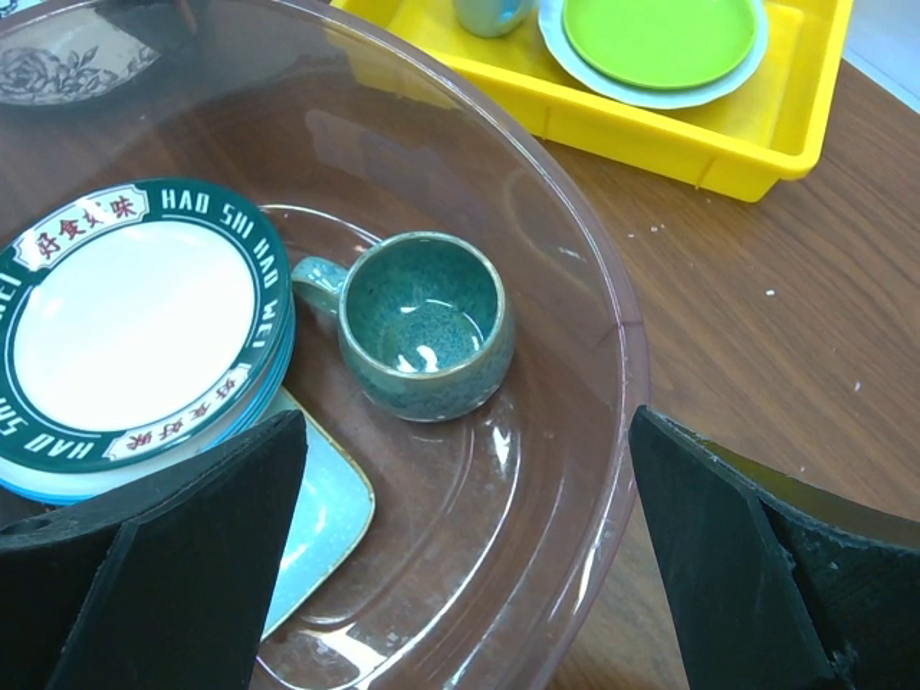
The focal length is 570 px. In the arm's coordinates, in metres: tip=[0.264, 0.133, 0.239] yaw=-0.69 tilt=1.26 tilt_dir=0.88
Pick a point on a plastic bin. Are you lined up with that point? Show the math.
Plastic bin: pixel (621, 338)
Spot straight below the gripper: (471, 514)
Error right in the picture ~ 0.061 m
Error up in the picture ~ 0.052 m
Picture right, in the arm's axes = (cos(yaw), sin(yaw)) = (cos(-0.69), sin(-0.69)) = (0.771, -0.637)
Picture up, in the arm's axes = (-sin(yaw), cos(yaw)) = (0.637, 0.771)
Move = error right * picture right + error up * picture up = 0.061 * (0.771, -0.637) + 0.052 * (0.637, 0.771) = (0.080, 0.001) m
Goal = tip + move = (0.264, 0.133) + (0.080, 0.001) = (0.344, 0.134) m
Distance to move = sqrt(0.080**2 + 0.001**2) = 0.080 m
Lined up (within 0.02 m)? 0.080 >= 0.02, so no
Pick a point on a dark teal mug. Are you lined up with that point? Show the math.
Dark teal mug: pixel (424, 324)
Spot straight below the gripper: (471, 514)
Error right in the picture ~ -0.032 m
Error up in the picture ~ 0.125 m
Picture right, in the arm's axes = (cos(yaw), sin(yaw)) = (cos(-0.69), sin(-0.69)) = (0.771, -0.637)
Picture up, in the arm's axes = (-sin(yaw), cos(yaw)) = (0.637, 0.771)
Move = error right * picture right + error up * picture up = -0.032 * (0.771, -0.637) + 0.125 * (0.637, 0.771) = (0.055, 0.117) m
Goal = tip + move = (0.264, 0.133) + (0.055, 0.117) = (0.319, 0.250) m
Distance to move = sqrt(0.055**2 + 0.117**2) = 0.129 m
Lined up (within 0.02 m)? 0.129 >= 0.02, so no
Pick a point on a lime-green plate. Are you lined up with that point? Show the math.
Lime-green plate: pixel (661, 35)
Spot straight below the gripper: (471, 514)
Error right in the picture ~ 0.151 m
Error up in the picture ~ 0.361 m
Picture right, in the arm's axes = (cos(yaw), sin(yaw)) = (cos(-0.69), sin(-0.69)) = (0.771, -0.637)
Picture up, in the arm's axes = (-sin(yaw), cos(yaw)) = (0.637, 0.771)
Move = error right * picture right + error up * picture up = 0.151 * (0.771, -0.637) + 0.361 * (0.637, 0.771) = (0.346, 0.182) m
Goal = tip + move = (0.264, 0.133) + (0.346, 0.182) = (0.610, 0.315) m
Distance to move = sqrt(0.346**2 + 0.182**2) = 0.391 m
Lined up (within 0.02 m)? 0.391 >= 0.02, so no
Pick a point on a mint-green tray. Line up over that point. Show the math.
Mint-green tray: pixel (309, 534)
Spot straight below the gripper: (471, 514)
Error right in the picture ~ -0.095 m
Error up in the picture ~ -0.014 m
Picture right, in the arm's axes = (cos(yaw), sin(yaw)) = (cos(-0.69), sin(-0.69)) = (0.771, -0.637)
Picture up, in the arm's axes = (-sin(yaw), cos(yaw)) = (0.637, 0.771)
Move = error right * picture right + error up * picture up = -0.095 * (0.771, -0.637) + (-0.014) * (0.637, 0.771) = (-0.082, 0.050) m
Goal = tip + move = (0.264, 0.133) + (-0.082, 0.050) = (0.182, 0.183) m
Distance to move = sqrt((-0.082)**2 + 0.050**2) = 0.096 m
Lined up before the move (within 0.02 m)? 0.096 >= 0.02, so no
